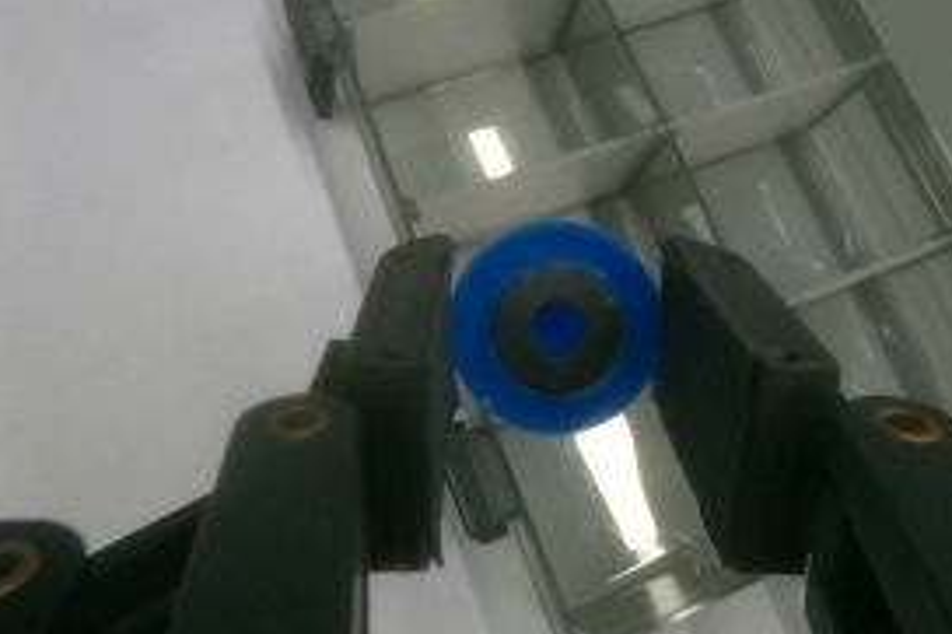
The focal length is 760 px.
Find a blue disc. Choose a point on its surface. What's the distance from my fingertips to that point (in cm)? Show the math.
Where the fingertips would meet: pixel (545, 289), depth ~ 11.2 cm
Blue disc: pixel (540, 246), depth ~ 8.8 cm
Ahead = object depth - fingertip depth = 8.8 - 11.2 = -2.4 cm
Right of the fingertips ~ -0.2 cm
Down from the fingertips ~ -0.6 cm
Distance = sqrt(ahead**2 + right**2 + down**2) = sqrt((-2.4)**2 + (-0.2)**2 + (-0.6)**2) = 2.5 cm
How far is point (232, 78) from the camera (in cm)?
21.5
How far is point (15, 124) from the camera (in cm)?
20.4
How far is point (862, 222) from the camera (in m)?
0.223
